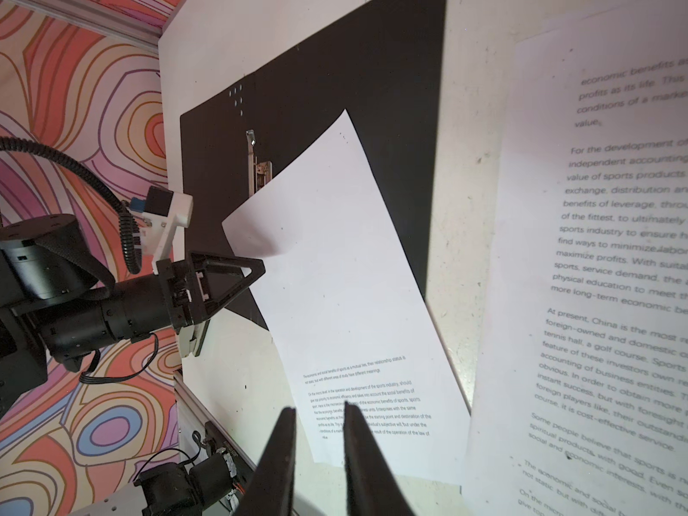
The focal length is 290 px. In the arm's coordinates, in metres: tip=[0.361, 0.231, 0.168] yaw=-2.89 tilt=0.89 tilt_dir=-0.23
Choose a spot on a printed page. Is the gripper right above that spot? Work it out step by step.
Printed page: pixel (338, 299)
Where the gripper would land: (477, 320)
Offset right in the picture: about -0.128 m
Offset up in the picture: about -0.008 m, ignoring height (the point only appears above the landing spot because of the viewpoint)
Picture right, in the arm's axes = (cos(yaw), sin(yaw)) = (cos(-2.89), sin(-2.89)) = (-0.969, -0.249)
Picture up, in the arm's axes = (-sin(yaw), cos(yaw)) = (0.249, -0.969)
Move = offset right * picture right + offset up * picture up = -0.128 * (-0.969, -0.249) + (-0.008) * (0.249, -0.969) = (0.122, 0.040) m
New position = tip + move = (0.361, 0.231) + (0.122, 0.040) = (0.483, 0.271) m
Distance to move = sqrt(0.122^2 + 0.040^2) = 0.128 m
Lined up (within 0.02 m)? 0.128 >= 0.02, so no
